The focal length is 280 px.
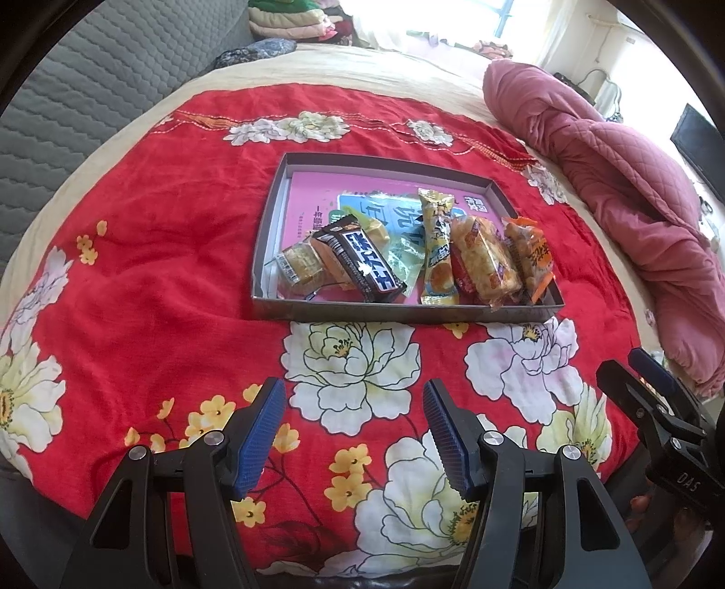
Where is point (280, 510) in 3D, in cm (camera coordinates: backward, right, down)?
(-13.6, -4.7, 12.3)

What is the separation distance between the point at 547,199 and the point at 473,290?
39.5 cm

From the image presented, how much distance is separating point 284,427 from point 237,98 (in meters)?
0.636

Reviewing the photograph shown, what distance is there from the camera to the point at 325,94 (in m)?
0.477

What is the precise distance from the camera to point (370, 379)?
0.669ft

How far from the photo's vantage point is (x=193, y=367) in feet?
0.564

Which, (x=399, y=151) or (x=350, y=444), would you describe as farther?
(x=399, y=151)

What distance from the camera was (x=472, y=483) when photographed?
0.061 m

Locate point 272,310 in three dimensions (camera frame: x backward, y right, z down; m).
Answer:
(-0.198, -0.062, 0.000)

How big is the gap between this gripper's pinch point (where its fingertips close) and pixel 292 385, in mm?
78

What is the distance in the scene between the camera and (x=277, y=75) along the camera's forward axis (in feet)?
1.927

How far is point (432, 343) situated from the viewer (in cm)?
22.4

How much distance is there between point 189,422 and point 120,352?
93mm

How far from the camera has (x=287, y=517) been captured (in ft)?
0.439

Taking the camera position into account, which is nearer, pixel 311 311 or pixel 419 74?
pixel 311 311

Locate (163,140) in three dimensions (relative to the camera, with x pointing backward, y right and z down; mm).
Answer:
(-326, -332, -292)

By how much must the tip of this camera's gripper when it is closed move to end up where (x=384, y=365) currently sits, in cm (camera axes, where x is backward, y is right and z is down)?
(-8.0, 2.1, 0.7)

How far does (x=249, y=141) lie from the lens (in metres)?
0.351

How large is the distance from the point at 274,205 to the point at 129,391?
22.3 cm

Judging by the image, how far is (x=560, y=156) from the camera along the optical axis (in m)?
0.562

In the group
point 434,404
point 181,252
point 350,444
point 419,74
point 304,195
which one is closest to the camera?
point 434,404

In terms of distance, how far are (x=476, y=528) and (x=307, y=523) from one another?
13.3 cm

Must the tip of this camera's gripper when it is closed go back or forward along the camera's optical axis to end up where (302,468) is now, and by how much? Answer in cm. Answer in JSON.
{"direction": "forward", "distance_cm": 2.5}

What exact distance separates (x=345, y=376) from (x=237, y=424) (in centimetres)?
12.4

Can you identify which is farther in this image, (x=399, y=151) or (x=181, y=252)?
(x=399, y=151)

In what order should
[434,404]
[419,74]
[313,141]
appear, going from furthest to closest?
[419,74]
[313,141]
[434,404]

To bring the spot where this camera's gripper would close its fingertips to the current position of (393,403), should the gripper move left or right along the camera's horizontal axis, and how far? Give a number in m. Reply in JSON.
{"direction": "right", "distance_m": 0.027}
